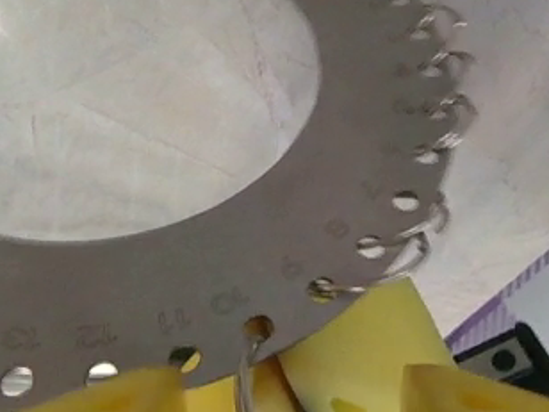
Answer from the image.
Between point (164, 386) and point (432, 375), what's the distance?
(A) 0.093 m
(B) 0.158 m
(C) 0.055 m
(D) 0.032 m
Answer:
(D)
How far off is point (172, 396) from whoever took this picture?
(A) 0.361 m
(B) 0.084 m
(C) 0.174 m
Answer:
(B)
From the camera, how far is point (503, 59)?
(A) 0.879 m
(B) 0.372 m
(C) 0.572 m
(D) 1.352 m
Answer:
(B)
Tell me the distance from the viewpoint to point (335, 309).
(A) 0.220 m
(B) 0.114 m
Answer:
(B)
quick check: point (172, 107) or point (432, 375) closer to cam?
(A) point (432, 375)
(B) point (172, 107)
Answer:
(A)
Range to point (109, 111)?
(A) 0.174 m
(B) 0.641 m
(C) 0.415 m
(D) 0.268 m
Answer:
(D)
